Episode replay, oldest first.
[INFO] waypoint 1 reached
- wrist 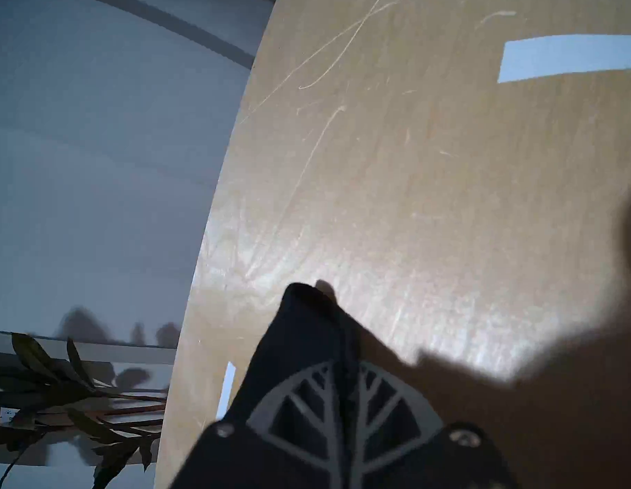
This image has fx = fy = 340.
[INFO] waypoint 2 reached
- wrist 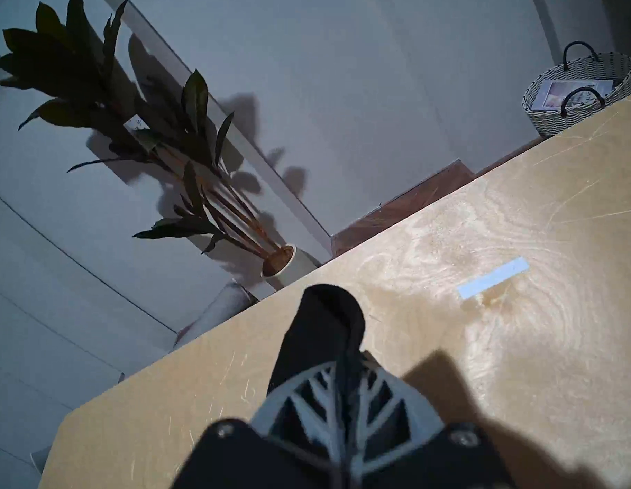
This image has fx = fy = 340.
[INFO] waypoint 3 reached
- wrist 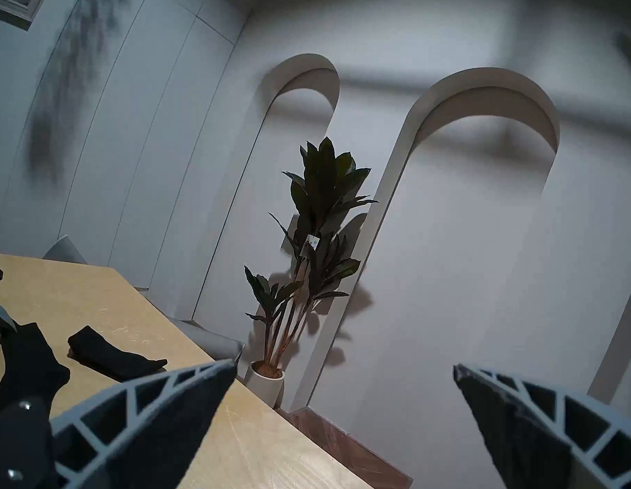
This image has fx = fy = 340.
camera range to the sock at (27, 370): 426 mm
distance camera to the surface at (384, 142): 1889 mm
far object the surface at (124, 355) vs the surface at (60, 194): the surface at (60, 194)
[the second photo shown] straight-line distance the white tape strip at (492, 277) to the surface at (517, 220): 49 mm
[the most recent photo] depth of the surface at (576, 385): 1174 mm
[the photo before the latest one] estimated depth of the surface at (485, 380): 154 mm
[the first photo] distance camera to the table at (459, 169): 99 mm
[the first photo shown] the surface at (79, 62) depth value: 1087 mm
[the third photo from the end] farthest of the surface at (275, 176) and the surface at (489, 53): the surface at (275, 176)
